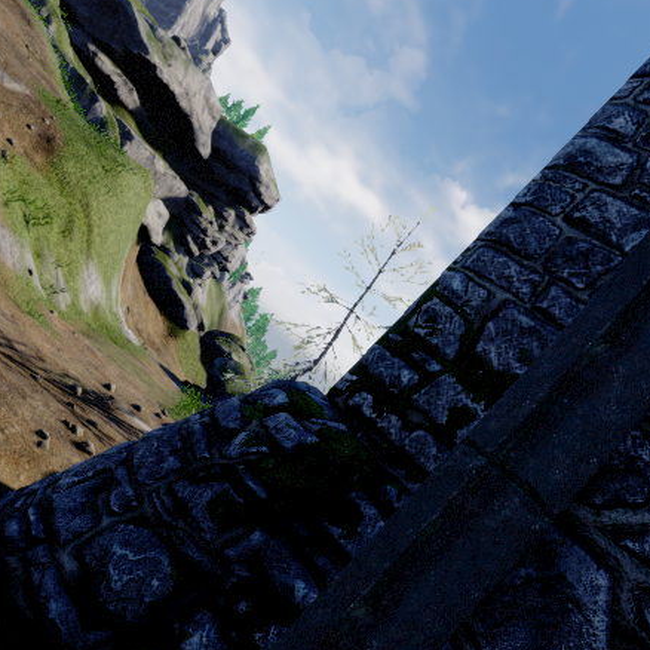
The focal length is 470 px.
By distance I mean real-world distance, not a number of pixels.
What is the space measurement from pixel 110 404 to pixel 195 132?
235ft

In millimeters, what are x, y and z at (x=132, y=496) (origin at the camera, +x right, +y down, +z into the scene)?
(-1671, 1524, 4226)

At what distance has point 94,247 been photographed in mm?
21777

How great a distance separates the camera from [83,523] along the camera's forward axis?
4125 millimetres

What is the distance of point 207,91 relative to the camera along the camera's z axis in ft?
247

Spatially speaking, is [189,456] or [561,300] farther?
[561,300]

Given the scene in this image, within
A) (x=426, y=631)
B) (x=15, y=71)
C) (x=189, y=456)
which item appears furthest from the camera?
(x=15, y=71)

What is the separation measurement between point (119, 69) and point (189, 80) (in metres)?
9.51

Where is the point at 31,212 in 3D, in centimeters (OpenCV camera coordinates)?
(-944, -351, 1722)

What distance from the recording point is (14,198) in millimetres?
15289

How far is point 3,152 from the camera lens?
15.7m

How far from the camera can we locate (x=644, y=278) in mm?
1810

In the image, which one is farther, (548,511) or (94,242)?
(94,242)

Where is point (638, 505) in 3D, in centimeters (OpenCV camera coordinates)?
(119, 68, 161)

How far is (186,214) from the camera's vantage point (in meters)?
82.1

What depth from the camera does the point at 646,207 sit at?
16.1 ft

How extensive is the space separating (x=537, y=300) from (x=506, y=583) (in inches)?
148

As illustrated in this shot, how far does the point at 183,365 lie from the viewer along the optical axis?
40.1 metres

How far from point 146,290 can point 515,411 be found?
40305mm

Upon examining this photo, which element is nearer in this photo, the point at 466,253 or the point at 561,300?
the point at 561,300

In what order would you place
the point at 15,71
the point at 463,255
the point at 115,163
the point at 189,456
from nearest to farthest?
1. the point at 189,456
2. the point at 463,255
3. the point at 15,71
4. the point at 115,163

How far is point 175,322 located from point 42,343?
3000cm

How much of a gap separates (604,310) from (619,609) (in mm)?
1134
